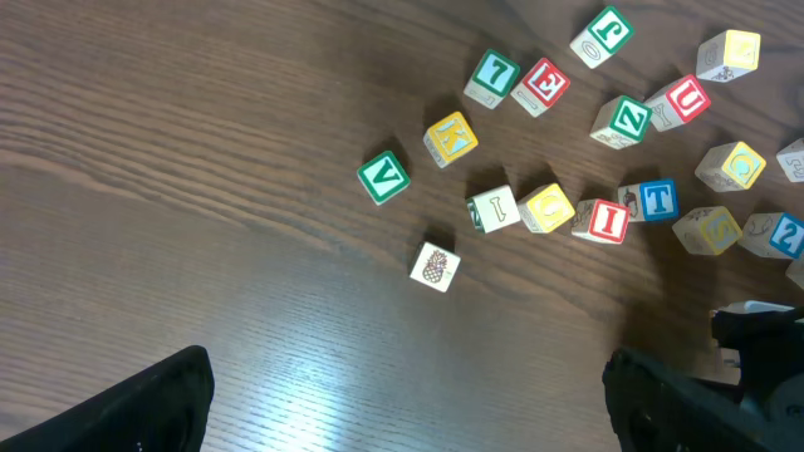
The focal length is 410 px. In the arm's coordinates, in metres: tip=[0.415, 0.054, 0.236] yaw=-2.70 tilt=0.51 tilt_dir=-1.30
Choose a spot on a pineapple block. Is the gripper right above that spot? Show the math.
Pineapple block: at (436, 266)
Going straight down, the gripper lands at: (374, 279)
Offset right in the picture ≈ 0.045 m
Offset up in the picture ≈ 0.012 m
Picture right, in the arm's axes = (cos(yaw), sin(yaw)) = (cos(-2.70), sin(-2.70)) = (-0.904, -0.427)
Picture up, in the arm's axes = (-sin(yaw), cos(yaw)) = (0.427, -0.904)
Move = offset right × picture right + offset up × picture up = 0.045 × (-0.904, -0.427) + 0.012 × (0.427, -0.904) = (-0.036, -0.030) m
New position = tip + move = (0.415, 0.054) + (-0.036, -0.030) = (0.379, 0.024) m
Distance to move = √((-0.036)² + (-0.030)²) = 0.047 m
Lined up (within 0.02 m)? 0.047 ≥ 0.02, so no
